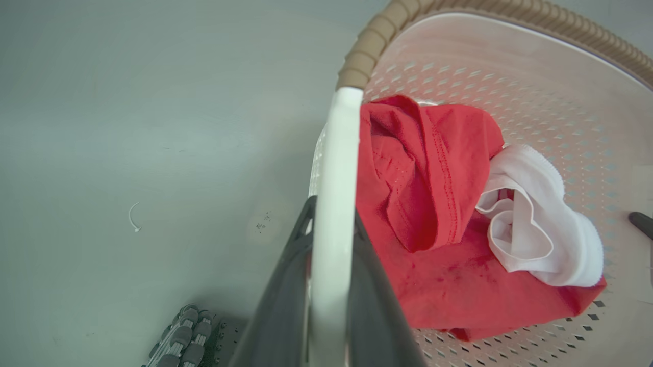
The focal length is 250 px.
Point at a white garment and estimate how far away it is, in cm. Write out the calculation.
Pixel: (535, 230)
Edges: (494, 253), (566, 205)
Size in the image = √((566 - 494)² + (253 - 205)²) = 87 px
Physical size ≈ 6.0 cm
Depth = focal length × physical size / size in the image = 250 × 6.0 / 87 = 17.2 cm
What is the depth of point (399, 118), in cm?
17.2
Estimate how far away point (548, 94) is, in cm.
18.8
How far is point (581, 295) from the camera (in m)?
0.184
